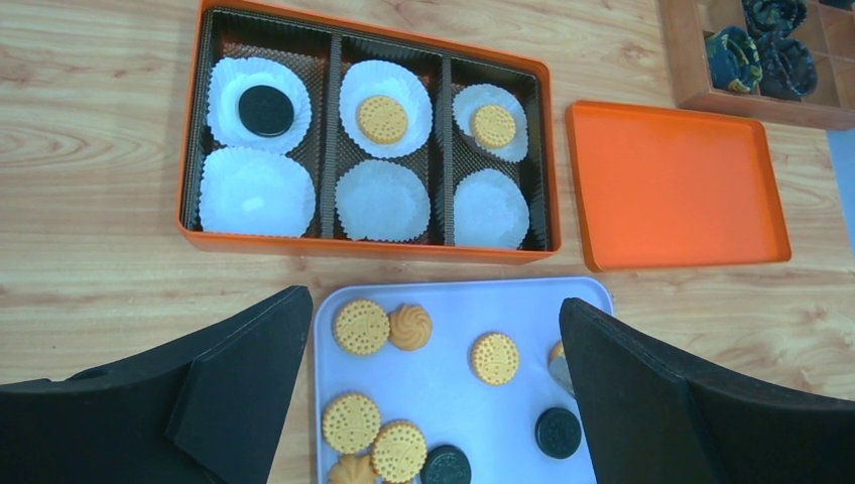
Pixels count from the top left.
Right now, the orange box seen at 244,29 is 34 centimetres from the gripper tips.
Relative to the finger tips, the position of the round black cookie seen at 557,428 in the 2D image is lower.
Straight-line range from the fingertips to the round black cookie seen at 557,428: 33 centimetres.
